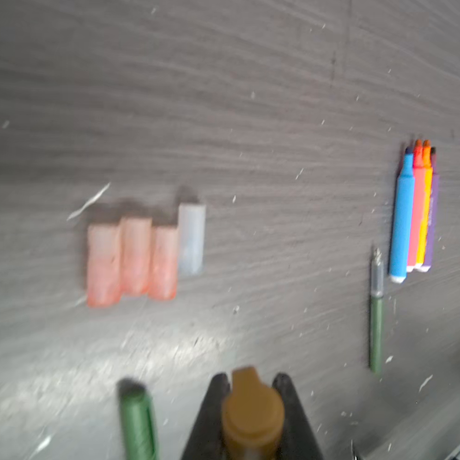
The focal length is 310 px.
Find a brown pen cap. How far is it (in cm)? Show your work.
Position in the image: (252, 416)
Endpoints: (222, 428), (282, 428)
Size in pixels = 282 - 222 = 60 px
Real size ≈ 1.2 cm
Distance from the camera = focal length · real size / size in pixels = 310 · 1.2 / 60 = 6.2 cm
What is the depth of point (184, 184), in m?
0.180
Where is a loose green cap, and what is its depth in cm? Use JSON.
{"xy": [138, 437], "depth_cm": 16.9}
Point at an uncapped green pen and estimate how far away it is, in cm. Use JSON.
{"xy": [377, 318], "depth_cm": 30.1}
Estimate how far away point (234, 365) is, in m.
0.219
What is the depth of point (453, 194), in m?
0.378
